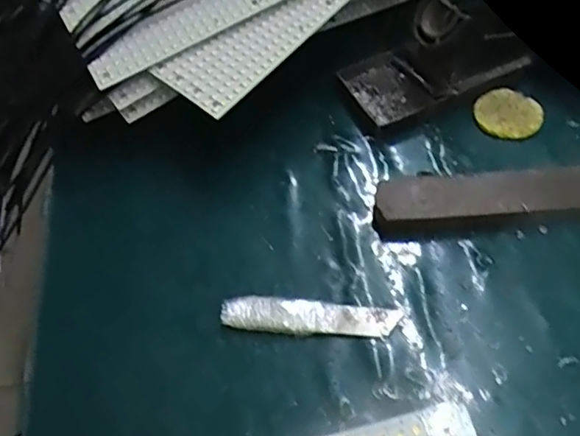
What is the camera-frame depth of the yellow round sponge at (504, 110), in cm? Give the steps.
Edge pixels: (473, 113), (544, 114)
True size across the view ≈ 5.3 cm
Size in the image = sqrt((544 - 473)^2 + (114 - 113)^2) = 71 px
Focal length ≈ 570 px
Depth = focal length * true size / size in the image = 570 * 5.3 / 71 = 42.5 cm
